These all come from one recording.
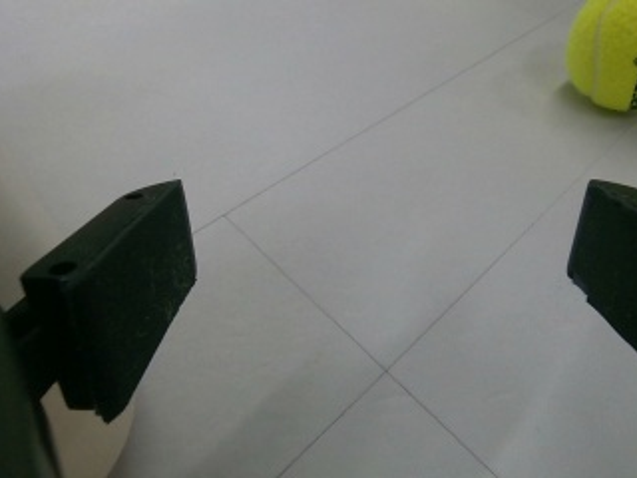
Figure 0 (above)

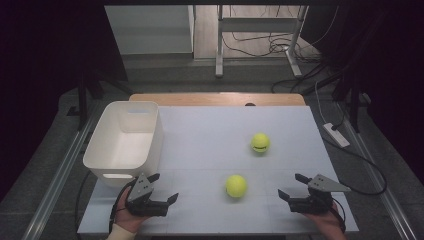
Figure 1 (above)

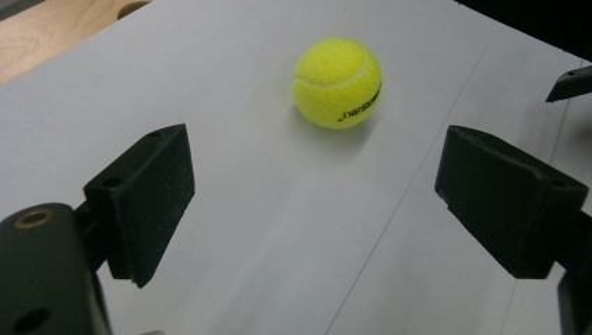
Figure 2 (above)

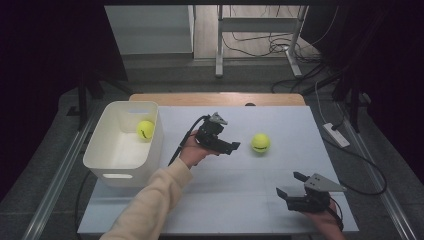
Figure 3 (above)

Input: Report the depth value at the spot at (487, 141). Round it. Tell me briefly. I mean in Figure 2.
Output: It's roughly 8 cm from the lens.
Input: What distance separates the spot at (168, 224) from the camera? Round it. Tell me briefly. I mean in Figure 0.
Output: Its depth is about 9 cm.
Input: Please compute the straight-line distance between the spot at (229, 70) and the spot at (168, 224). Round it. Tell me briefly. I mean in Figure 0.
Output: Approximately 18 cm.
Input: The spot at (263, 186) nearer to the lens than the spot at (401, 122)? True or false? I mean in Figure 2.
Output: true
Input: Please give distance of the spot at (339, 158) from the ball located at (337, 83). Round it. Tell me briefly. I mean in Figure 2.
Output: 6 cm or so.
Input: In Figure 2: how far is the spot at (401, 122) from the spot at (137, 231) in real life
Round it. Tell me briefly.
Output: approx 24 cm
